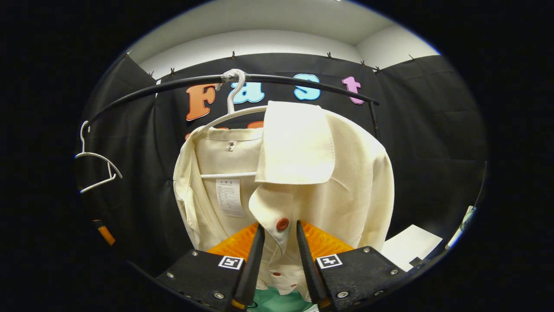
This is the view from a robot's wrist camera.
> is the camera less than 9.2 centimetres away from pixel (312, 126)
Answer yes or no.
No.
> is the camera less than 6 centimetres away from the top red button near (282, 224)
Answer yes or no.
No.
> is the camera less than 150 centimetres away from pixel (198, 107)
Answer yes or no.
Yes.
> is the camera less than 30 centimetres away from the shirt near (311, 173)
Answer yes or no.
Yes.
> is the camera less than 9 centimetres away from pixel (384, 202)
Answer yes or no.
No.
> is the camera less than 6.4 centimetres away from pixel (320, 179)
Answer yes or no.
No.
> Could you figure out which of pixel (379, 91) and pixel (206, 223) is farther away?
Pixel (379, 91).
